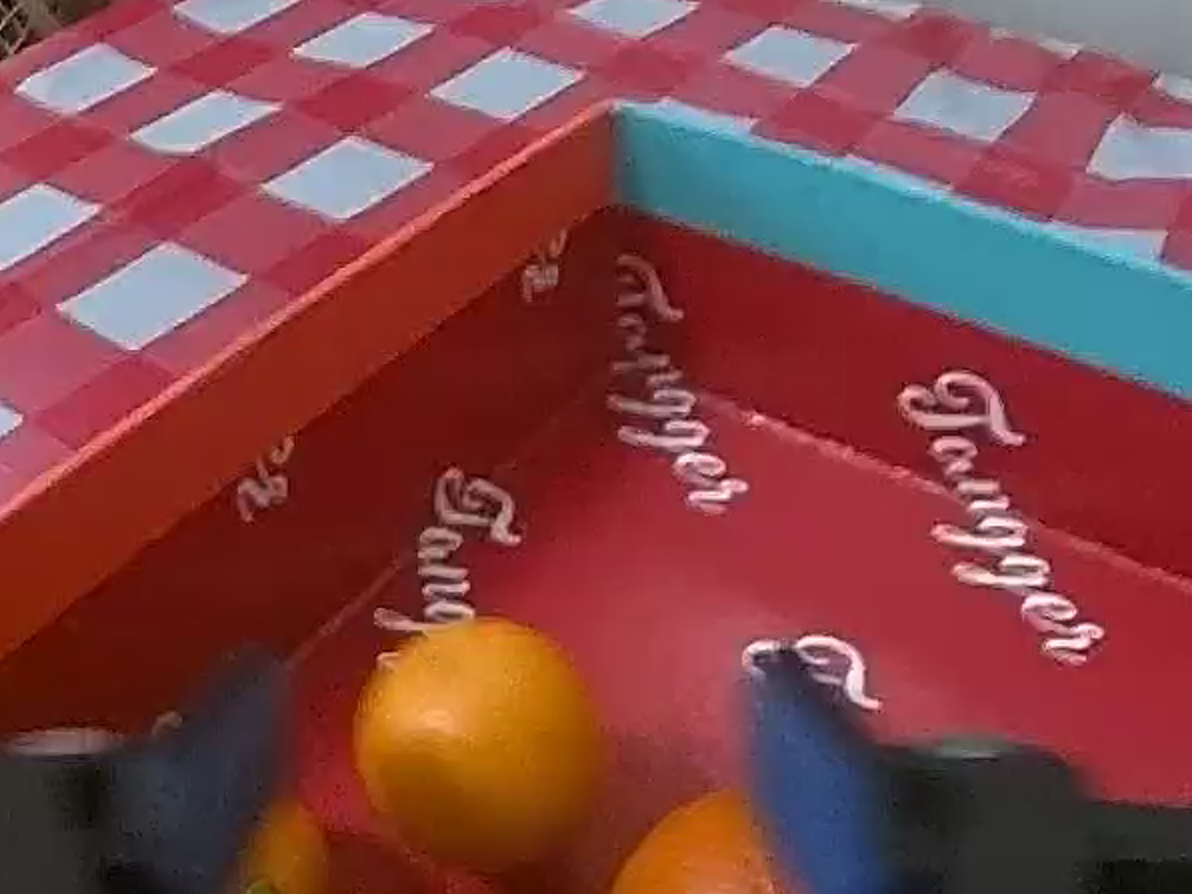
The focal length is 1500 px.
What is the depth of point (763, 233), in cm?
26.2
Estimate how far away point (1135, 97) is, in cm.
38.7
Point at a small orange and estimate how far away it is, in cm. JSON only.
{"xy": [475, 721], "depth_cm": 19.2}
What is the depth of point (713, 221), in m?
0.267
